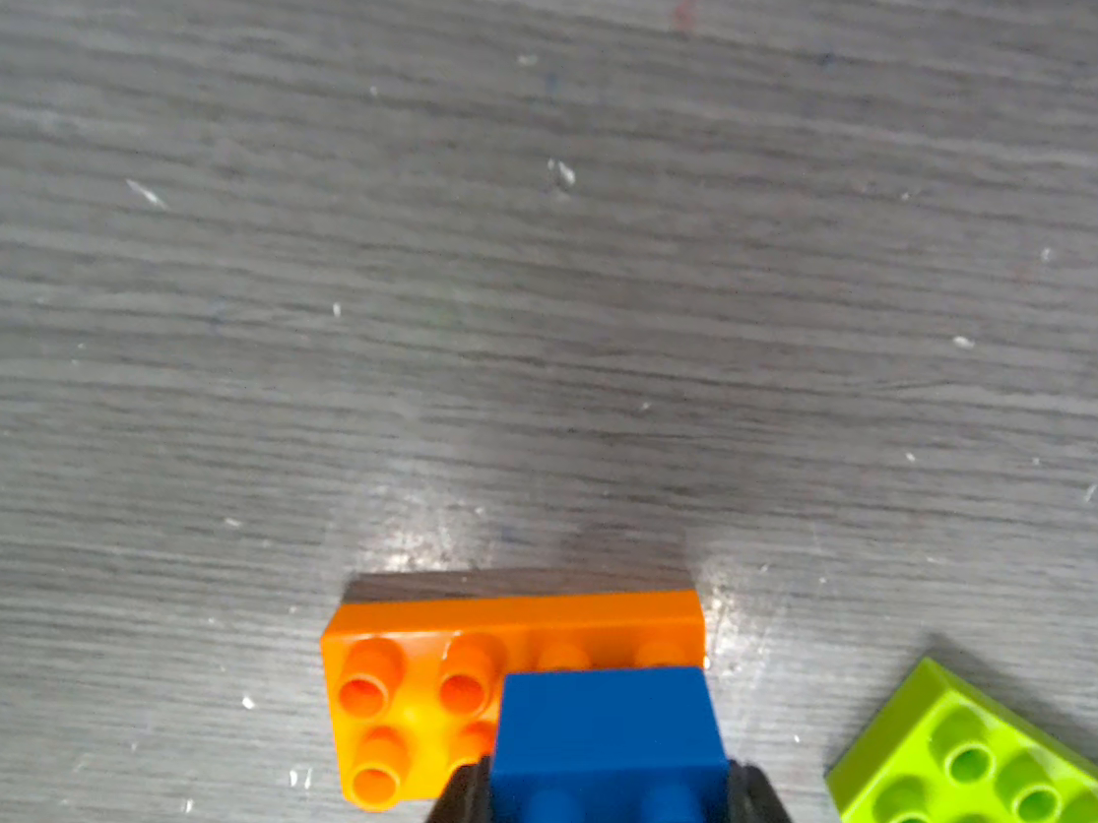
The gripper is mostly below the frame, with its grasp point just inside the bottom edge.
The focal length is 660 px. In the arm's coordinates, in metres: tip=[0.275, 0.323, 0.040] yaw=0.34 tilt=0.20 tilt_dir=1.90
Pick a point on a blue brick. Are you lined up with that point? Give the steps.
Blue brick: at (603, 724)
Spot straight below the gripper: (633, 796)
Gap right in the image: about -0.005 m
Gap up in the image: about 0.010 m
Image right, in the arm's axes = (cos(yaw), sin(yaw)) = (cos(0.34), sin(0.34)) = (0.943, 0.333)
Image up, in the arm's axes = (-sin(yaw), cos(yaw)) = (-0.333, 0.943)
Move = gap right * image right + gap up * image up = -0.005 * (0.943, 0.333) + 0.010 * (-0.333, 0.943) = (-0.008, 0.008) m
Target = tip + move = (0.275, 0.323) + (-0.008, 0.008) = (0.267, 0.331) m
Distance to move = sqrt((-0.008)^2 + 0.008^2) = 0.011 m
Lined up (within 0.02 m)? 0.011 < 0.02, so yes
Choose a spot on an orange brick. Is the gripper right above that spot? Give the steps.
Orange brick: at (406, 694)
Spot straight below the gripper: (633, 796)
Gap right in the image: about -0.038 m
Gap up in the image: about 0.004 m
Image right, in the arm's axes = (cos(yaw), sin(yaw)) = (cos(0.34), sin(0.34)) = (0.943, 0.333)
Image up, in the arm's axes = (-sin(yaw), cos(yaw)) = (-0.333, 0.943)
Move = gap right * image right + gap up * image up = -0.038 * (0.943, 0.333) + 0.004 * (-0.333, 0.943) = (-0.037, -0.009) m
Target = tip + move = (0.275, 0.323) + (-0.037, -0.009) = (0.238, 0.314) m
Distance to move = sqrt((-0.037)^2 + (-0.009)^2) = 0.038 m
Lined up (within 0.02 m)? 0.038 >= 0.02, so no
